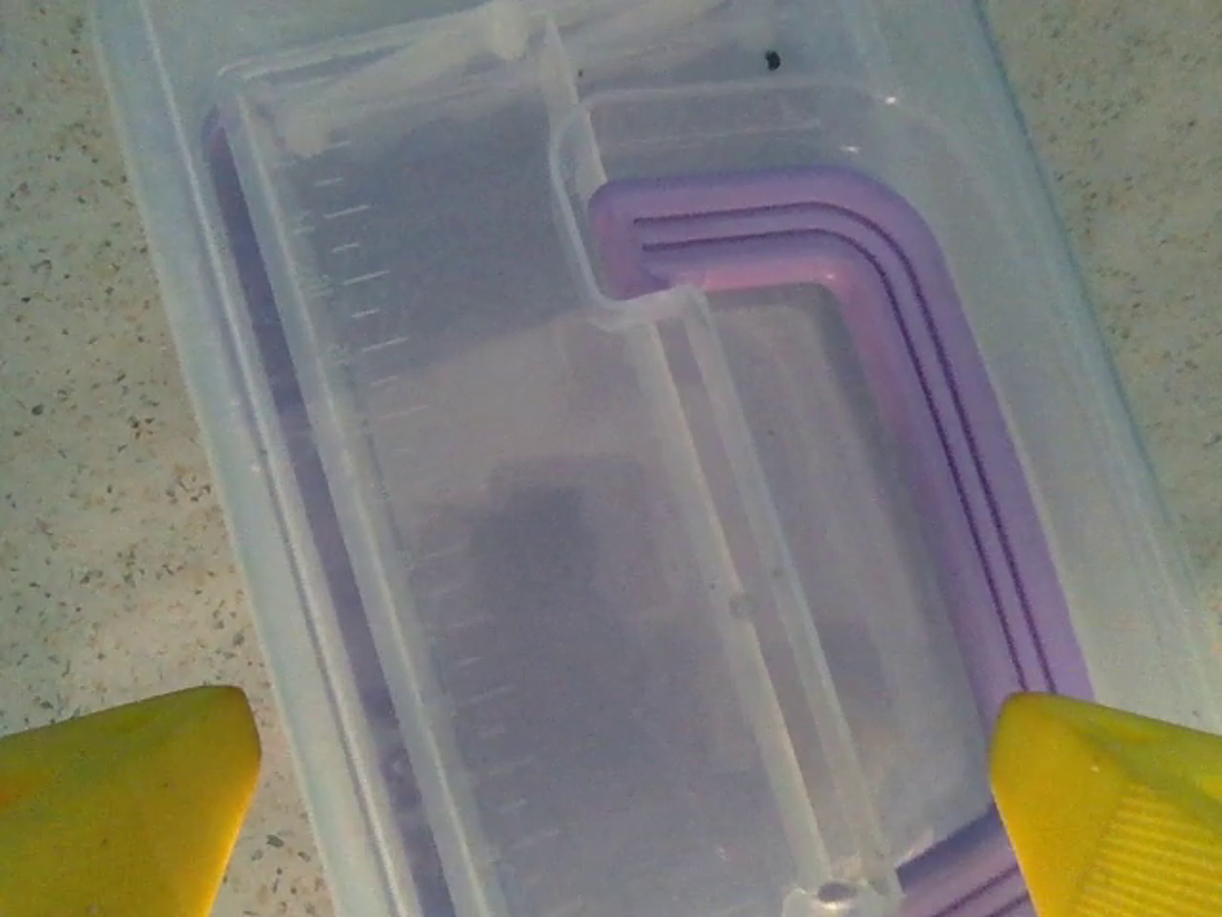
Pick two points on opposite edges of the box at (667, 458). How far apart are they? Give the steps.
Actual size ≈ 30.2 cm
Endpoints: (212, 458), (1142, 458)
Size in pixels = 1142 − 212 = 930 px
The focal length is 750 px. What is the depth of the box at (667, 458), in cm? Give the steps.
Distance = focal length × actual size ÷ size in pixels = 750 × 30.2 ÷ 930 = 24.4 cm
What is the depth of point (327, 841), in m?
0.211
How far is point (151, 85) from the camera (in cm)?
22.9
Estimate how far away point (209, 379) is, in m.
0.221
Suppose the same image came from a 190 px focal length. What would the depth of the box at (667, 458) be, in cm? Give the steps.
Distance = focal length × actual size ÷ size in pixels = 190 × 30.2 ÷ 930 = 6.2 cm
